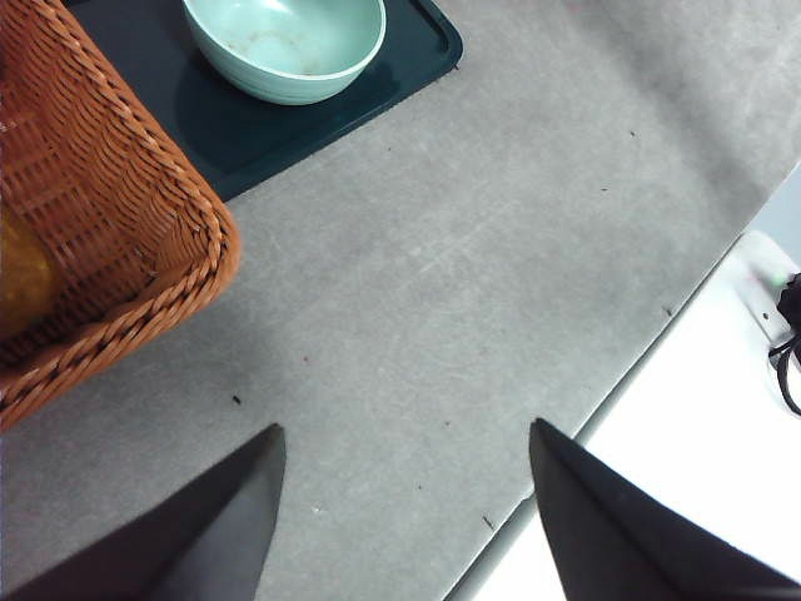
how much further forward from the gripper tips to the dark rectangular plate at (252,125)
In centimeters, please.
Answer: about 27.3 centimeters
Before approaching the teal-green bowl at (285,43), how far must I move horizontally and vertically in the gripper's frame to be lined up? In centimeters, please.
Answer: 8.6 centimeters left, then 10.0 centimeters up
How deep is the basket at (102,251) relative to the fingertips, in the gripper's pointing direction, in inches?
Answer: about 7.2 inches
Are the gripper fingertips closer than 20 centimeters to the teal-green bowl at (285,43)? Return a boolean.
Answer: false
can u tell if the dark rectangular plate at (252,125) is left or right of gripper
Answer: left
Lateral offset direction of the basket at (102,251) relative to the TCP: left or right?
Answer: left
